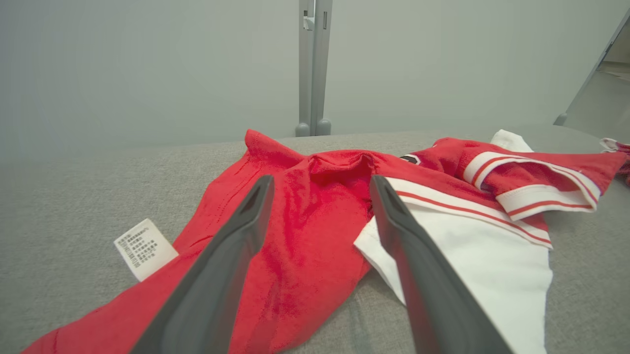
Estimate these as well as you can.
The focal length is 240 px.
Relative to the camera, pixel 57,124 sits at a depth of 51.2 cm.
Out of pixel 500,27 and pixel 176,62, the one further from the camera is pixel 500,27.
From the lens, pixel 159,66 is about 50.1 cm away.
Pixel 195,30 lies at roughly 48.0 cm from the camera.
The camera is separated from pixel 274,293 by 14.4 cm.
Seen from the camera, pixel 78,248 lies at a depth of 17.7 cm.
